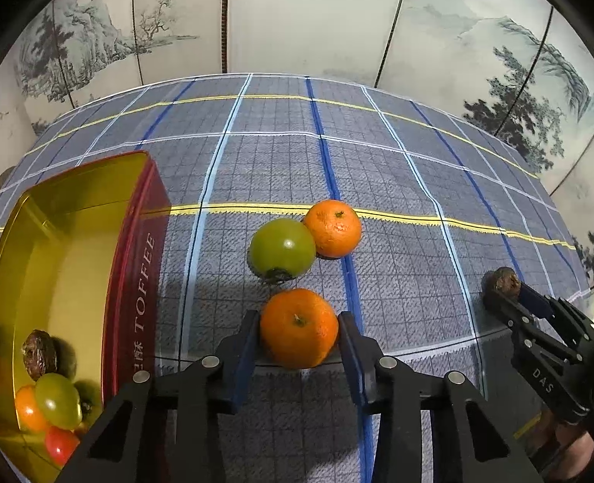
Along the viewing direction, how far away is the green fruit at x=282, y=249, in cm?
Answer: 12.2 cm
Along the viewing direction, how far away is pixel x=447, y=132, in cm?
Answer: 32.4 cm
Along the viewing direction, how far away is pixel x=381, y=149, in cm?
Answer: 24.1 cm
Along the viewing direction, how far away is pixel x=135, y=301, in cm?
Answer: 9.8 cm
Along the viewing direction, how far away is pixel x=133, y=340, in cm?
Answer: 8.7 cm
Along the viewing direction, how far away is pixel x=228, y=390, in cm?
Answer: 6.3 cm
